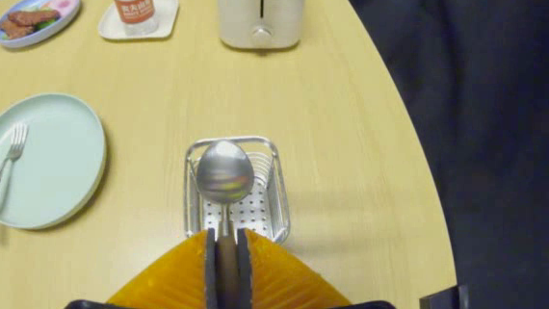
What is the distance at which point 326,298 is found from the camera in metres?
0.091

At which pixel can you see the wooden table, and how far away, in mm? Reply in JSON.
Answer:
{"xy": [341, 111], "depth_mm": 387}

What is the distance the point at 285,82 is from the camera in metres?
0.408

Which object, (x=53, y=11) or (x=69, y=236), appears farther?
(x=53, y=11)

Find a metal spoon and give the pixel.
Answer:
(225, 172)

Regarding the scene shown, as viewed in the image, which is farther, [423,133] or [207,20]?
[423,133]

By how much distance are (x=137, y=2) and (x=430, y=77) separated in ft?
2.698

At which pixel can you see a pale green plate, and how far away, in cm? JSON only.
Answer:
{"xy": [62, 149], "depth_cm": 32.5}

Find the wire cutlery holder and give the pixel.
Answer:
(270, 197)

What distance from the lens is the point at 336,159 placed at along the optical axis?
0.351 meters

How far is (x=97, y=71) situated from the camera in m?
0.399

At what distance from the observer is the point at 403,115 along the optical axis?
386 mm

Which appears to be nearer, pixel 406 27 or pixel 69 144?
pixel 69 144

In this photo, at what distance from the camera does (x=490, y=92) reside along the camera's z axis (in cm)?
60.6

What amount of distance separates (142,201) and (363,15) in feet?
2.767

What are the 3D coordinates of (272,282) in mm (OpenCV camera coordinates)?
(1, 53, 103)

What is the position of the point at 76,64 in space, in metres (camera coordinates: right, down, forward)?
(-0.316, -0.155, 0.404)

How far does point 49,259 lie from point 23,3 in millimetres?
633

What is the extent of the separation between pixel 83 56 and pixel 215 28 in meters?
0.230

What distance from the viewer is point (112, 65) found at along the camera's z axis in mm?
407

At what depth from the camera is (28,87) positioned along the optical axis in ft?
1.218
